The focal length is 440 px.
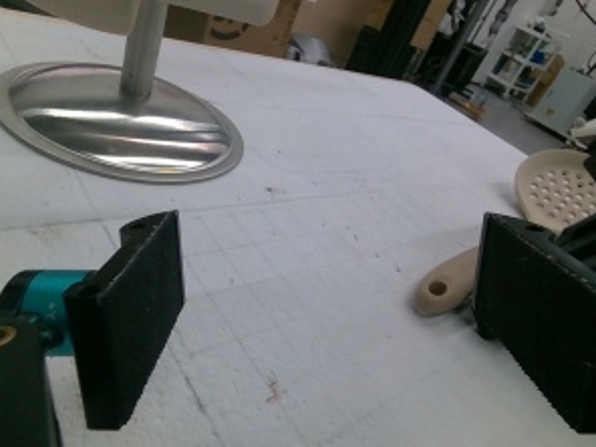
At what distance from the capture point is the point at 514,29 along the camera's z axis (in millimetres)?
3902

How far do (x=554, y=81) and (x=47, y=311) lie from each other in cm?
470.8

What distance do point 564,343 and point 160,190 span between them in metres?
0.194

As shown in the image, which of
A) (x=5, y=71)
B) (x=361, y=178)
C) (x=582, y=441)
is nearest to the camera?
(x=582, y=441)

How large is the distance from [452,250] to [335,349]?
0.146 meters

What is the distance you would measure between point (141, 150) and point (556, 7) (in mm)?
4577

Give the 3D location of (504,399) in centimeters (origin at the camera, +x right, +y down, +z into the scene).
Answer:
(9.3, 7.9, 19.8)

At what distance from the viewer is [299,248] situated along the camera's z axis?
0.231 metres

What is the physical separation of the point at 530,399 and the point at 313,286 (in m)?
0.113

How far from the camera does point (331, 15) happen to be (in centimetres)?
265.2

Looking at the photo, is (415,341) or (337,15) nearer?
(415,341)

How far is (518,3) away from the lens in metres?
3.804

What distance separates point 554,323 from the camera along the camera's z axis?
0.254 feet

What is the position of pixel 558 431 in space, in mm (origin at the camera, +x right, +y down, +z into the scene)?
(115, 92, 195)

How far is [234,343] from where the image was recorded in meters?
0.166

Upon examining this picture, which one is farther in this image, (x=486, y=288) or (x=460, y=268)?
(x=460, y=268)

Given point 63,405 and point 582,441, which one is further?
point 582,441

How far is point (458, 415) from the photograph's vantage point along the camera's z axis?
0.180m

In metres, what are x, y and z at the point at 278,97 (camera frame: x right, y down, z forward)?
(-0.018, -0.119, 0.411)

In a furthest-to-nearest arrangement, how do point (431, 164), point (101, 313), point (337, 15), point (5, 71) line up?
point (337, 15) > point (431, 164) > point (5, 71) > point (101, 313)

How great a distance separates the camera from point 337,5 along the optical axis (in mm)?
2631

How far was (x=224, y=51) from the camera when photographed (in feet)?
1.544

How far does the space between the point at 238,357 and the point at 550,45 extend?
463.5 cm
